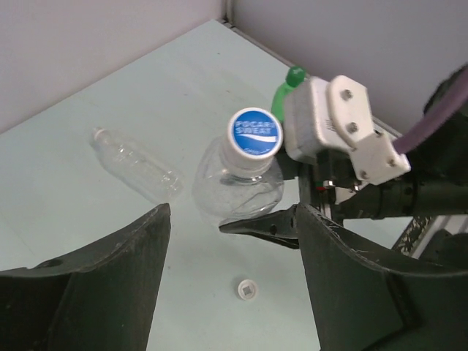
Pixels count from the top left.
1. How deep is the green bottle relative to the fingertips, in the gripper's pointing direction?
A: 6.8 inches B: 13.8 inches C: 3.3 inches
B: 13.8 inches
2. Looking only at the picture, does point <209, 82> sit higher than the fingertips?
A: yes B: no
A: yes
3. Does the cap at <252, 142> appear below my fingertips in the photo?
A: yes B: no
B: no
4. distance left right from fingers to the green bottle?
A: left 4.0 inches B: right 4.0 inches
B: right 4.0 inches
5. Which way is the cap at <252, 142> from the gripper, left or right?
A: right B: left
A: right
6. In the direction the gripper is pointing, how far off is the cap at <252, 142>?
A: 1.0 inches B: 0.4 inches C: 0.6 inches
A: 1.0 inches
